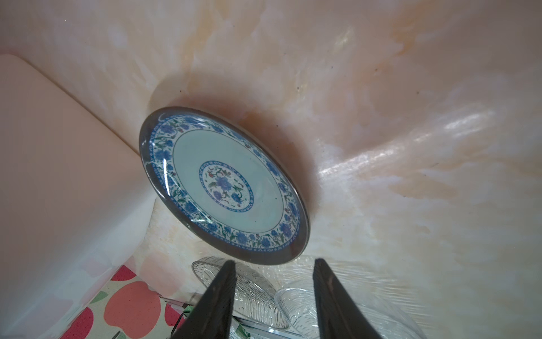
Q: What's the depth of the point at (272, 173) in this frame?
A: 126 millimetres
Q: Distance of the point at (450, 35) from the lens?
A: 67 millimetres
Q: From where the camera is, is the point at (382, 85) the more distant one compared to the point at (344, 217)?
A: no
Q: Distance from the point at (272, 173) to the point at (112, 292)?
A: 857 millimetres
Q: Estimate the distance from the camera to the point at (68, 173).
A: 153 millimetres
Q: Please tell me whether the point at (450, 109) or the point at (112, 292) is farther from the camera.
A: the point at (112, 292)
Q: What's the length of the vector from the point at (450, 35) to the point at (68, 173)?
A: 249 millimetres
